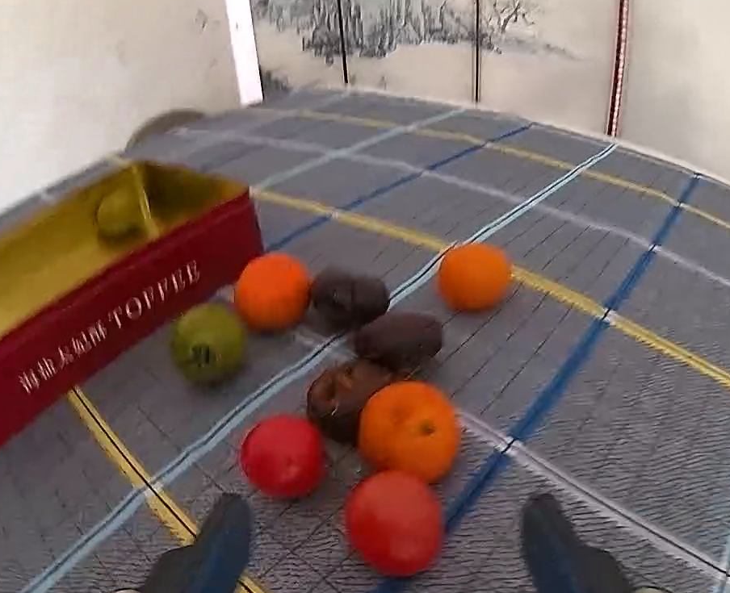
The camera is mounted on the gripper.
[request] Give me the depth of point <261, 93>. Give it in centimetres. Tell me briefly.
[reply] The estimated depth of point <261, 93> from the camera is 186cm.
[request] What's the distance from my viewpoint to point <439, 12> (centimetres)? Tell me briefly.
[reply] The z-distance from the camera to point <439, 12> is 117cm.
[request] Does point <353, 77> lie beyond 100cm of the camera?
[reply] yep
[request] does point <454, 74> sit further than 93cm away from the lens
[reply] yep
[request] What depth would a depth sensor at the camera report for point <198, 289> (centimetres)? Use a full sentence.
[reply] From the look of it, point <198, 289> is 29cm from the camera.
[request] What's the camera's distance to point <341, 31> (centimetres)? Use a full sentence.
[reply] From where the picture was taken, point <341, 31> is about 143cm away.
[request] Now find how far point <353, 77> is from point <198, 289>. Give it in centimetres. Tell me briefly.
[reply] The 3D distance between point <198, 289> and point <353, 77> comes to 141cm.
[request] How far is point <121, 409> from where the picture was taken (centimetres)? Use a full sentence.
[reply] Seen from the camera, point <121, 409> lies at a depth of 22cm.
